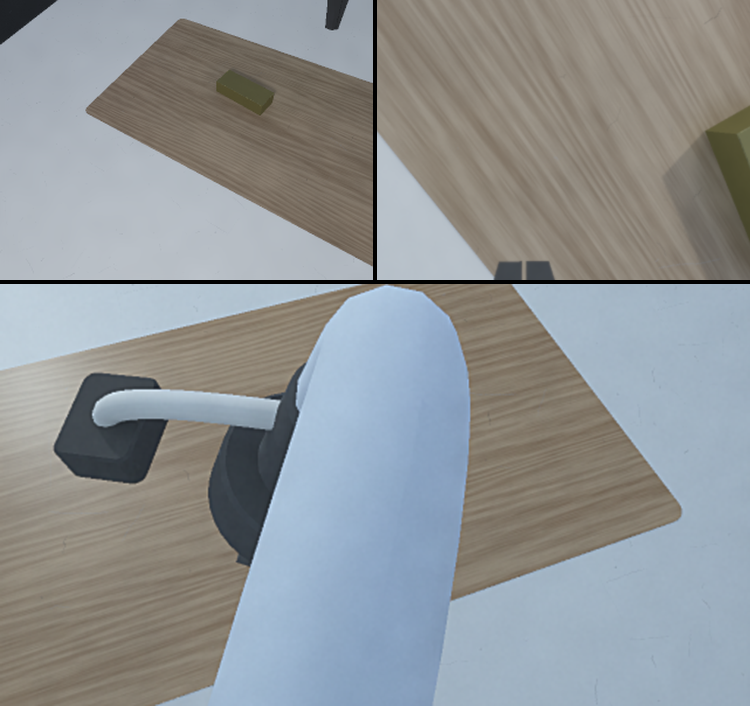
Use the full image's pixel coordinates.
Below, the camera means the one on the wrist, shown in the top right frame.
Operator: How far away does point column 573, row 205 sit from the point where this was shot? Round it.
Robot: 24 centimetres
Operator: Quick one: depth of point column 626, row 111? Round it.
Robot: 24 centimetres
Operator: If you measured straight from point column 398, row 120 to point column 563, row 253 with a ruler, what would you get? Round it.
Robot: 12 centimetres
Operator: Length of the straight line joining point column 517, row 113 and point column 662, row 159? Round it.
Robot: 9 centimetres
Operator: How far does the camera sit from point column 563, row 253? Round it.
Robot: 24 centimetres
